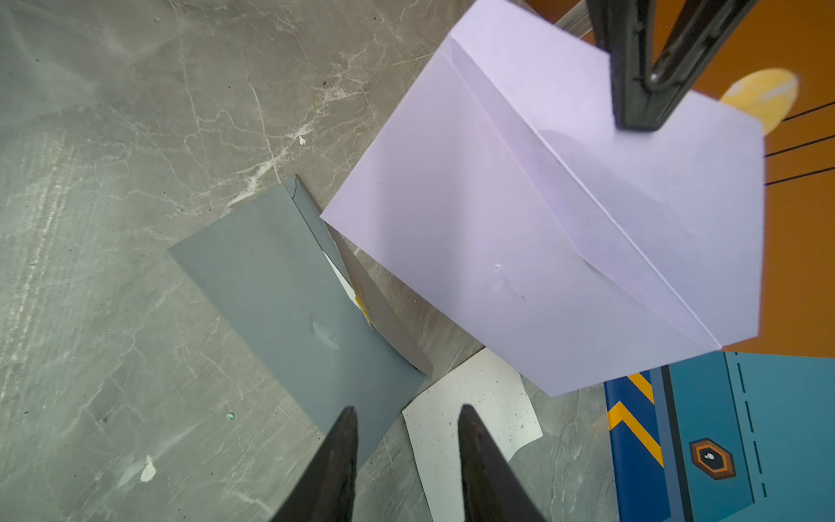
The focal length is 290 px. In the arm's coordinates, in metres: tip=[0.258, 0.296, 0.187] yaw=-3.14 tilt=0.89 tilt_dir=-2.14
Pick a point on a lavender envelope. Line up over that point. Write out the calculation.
Lavender envelope: pixel (542, 203)
Going straight down, the gripper lands at: (290, 368)
Error right in the picture ~ 0.063 m
Error up in the picture ~ 0.082 m
Picture right, in the arm's axes = (cos(yaw), sin(yaw)) = (cos(-3.14), sin(-3.14)) = (-1.000, -0.002)
Picture up, in the arm's axes = (-sin(yaw), cos(yaw)) = (0.002, -1.000)
Move = error right * picture right + error up * picture up = 0.063 * (-1.000, -0.002) + 0.082 * (0.002, -1.000) = (-0.063, -0.082) m
New position = tip + move = (0.258, 0.296) + (-0.063, -0.082) = (0.195, 0.214) m
Distance to move = sqrt((-0.063)**2 + (-0.082)**2) = 0.103 m
Lined up before the move (within 0.02 m)? 0.103 >= 0.02, so no
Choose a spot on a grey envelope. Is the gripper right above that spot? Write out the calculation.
Grey envelope: pixel (280, 280)
Going straight down, the gripper lands at: (290, 368)
Error right in the picture ~ -0.016 m
Error up in the picture ~ 0.065 m
Picture right, in the arm's axes = (cos(yaw), sin(yaw)) = (cos(-3.14), sin(-3.14)) = (-1.000, -0.002)
Picture up, in the arm's axes = (-sin(yaw), cos(yaw)) = (0.002, -1.000)
Move = error right * picture right + error up * picture up = -0.016 * (-1.000, -0.002) + 0.065 * (0.002, -1.000) = (0.016, -0.065) m
New position = tip + move = (0.258, 0.296) + (0.016, -0.065) = (0.274, 0.231) m
Distance to move = sqrt(0.016**2 + (-0.065)**2) = 0.067 m
Lined up (within 0.02 m)? 0.067 >= 0.02, so no
